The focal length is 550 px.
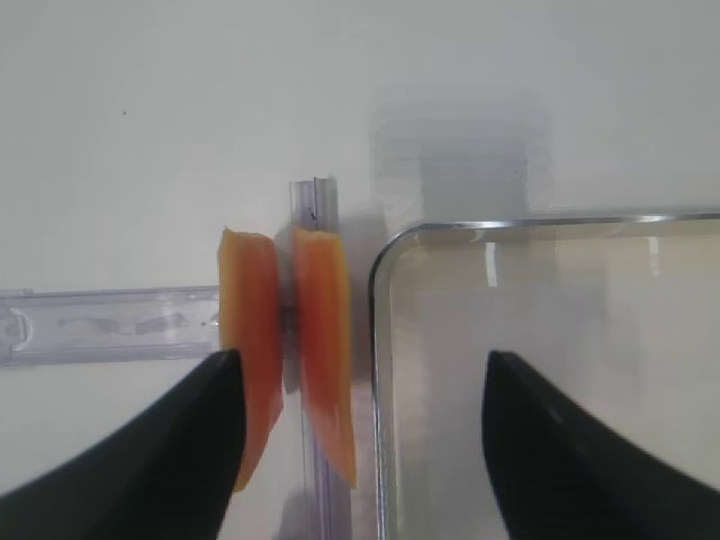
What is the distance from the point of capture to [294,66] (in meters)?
0.268

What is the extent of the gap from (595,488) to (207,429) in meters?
0.061

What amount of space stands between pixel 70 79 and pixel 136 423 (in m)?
0.239

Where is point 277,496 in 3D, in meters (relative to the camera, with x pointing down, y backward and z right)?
(0.127, -0.280, -0.042)

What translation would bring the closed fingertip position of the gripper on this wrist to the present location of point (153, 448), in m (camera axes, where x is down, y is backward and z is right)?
(0.001, 0.042, -0.030)

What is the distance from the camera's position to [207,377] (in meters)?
0.101

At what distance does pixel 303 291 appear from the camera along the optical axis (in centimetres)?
24.5

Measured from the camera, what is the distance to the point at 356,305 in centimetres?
27.4

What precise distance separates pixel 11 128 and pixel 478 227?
23.2 cm

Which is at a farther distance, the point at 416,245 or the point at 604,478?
the point at 416,245

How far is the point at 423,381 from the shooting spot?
0.277 metres

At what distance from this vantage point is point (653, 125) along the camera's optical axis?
0.266m

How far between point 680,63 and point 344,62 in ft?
0.523

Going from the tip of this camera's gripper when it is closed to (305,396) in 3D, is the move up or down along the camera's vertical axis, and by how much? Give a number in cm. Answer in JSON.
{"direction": "down", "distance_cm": 4.4}

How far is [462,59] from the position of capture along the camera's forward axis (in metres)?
0.266

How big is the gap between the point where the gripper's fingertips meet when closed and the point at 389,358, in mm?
156

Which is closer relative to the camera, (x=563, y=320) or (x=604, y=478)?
(x=604, y=478)

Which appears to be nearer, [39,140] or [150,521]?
[150,521]

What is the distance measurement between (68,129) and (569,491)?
0.275m

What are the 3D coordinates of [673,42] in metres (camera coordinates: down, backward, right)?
(-0.096, -0.264, 0.148)

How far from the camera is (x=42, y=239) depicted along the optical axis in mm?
273

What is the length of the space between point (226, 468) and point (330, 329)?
88 mm

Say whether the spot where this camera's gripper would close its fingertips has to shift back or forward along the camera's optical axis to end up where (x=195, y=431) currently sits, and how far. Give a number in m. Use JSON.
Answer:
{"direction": "back", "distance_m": 0.032}

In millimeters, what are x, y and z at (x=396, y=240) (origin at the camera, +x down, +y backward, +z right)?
(-3, -271, 17)

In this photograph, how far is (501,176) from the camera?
0.269 meters
